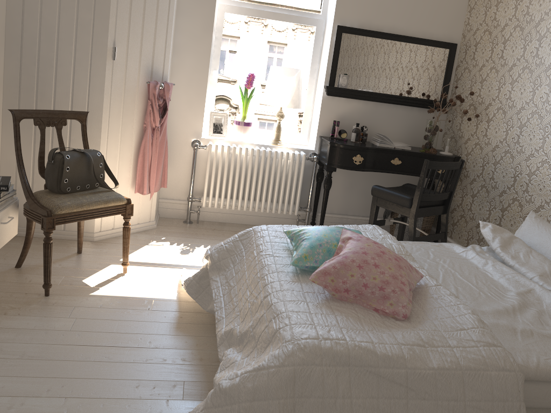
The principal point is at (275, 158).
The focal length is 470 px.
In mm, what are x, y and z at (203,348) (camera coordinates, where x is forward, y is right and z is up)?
(2149, -328, -861)

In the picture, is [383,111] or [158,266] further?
[383,111]

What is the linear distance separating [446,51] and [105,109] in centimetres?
278

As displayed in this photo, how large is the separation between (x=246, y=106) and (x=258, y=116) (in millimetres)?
231

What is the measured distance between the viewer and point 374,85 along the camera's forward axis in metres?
3.98

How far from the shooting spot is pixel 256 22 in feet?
13.1

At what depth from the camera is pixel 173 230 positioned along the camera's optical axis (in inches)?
143

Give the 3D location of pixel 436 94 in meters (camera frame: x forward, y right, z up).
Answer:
(4.08, 1.39, 0.55)

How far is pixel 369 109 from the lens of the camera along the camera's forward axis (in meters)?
4.02

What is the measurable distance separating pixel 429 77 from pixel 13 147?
10.6 feet

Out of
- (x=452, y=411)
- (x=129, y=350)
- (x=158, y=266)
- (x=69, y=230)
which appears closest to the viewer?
(x=452, y=411)

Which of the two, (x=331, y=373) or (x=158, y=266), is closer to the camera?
(x=331, y=373)

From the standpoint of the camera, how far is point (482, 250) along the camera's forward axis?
2.46 metres

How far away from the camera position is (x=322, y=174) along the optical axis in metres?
3.99

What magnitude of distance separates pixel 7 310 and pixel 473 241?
3045 mm

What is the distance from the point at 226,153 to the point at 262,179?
40cm

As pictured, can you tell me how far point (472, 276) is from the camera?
215cm

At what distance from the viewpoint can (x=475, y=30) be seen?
383 centimetres

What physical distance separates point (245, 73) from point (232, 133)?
53 cm

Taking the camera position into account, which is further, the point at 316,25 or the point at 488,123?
the point at 316,25

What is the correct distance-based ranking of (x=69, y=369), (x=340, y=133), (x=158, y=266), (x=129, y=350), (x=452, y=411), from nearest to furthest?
(x=452, y=411), (x=69, y=369), (x=129, y=350), (x=158, y=266), (x=340, y=133)

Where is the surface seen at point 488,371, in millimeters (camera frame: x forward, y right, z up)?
(1361, 612, -612)

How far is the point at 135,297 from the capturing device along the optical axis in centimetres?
253
